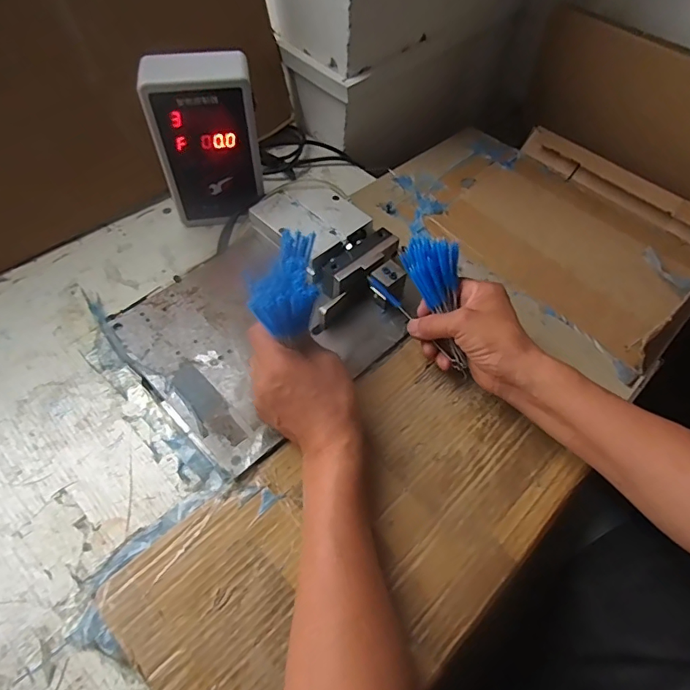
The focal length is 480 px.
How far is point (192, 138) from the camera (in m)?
0.51
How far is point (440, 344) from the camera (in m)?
0.48
